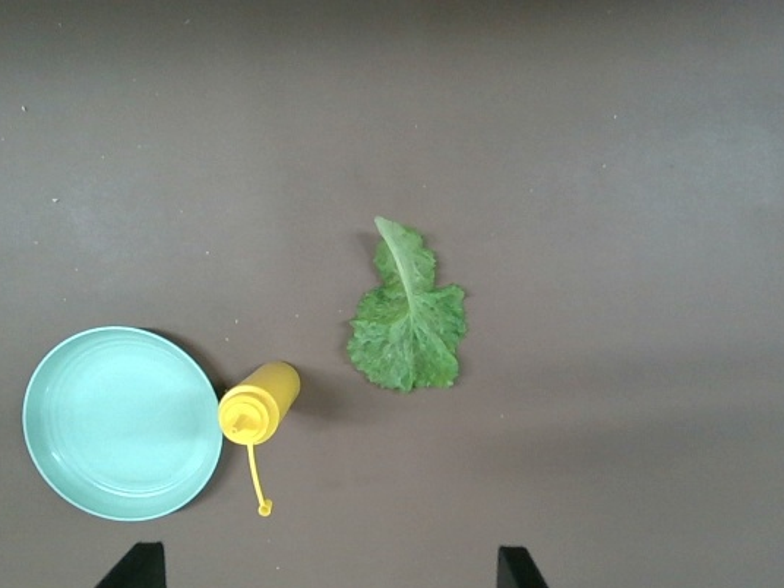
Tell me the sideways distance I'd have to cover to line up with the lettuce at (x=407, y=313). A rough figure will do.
Right: 5 centimeters
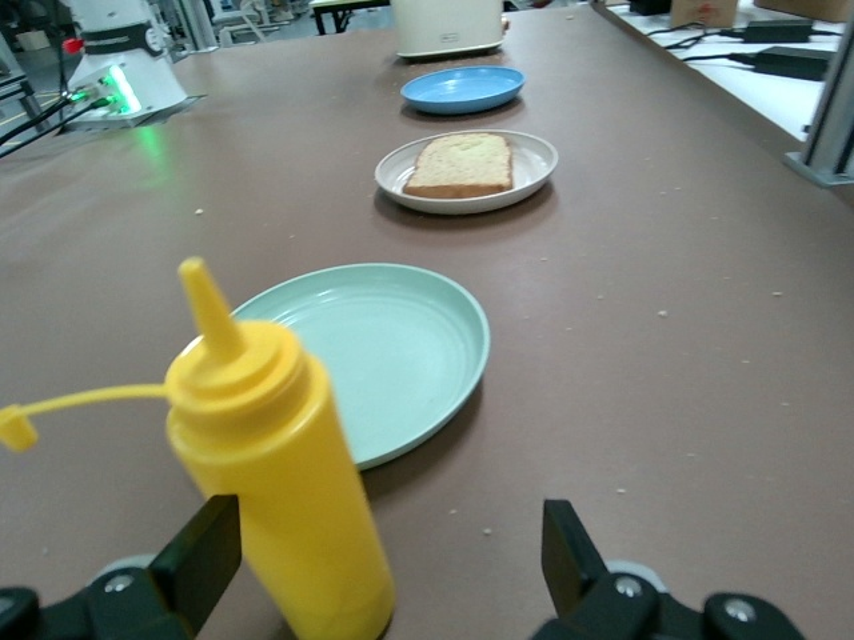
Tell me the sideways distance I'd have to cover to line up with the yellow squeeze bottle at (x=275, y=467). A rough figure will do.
Left: 3 centimeters
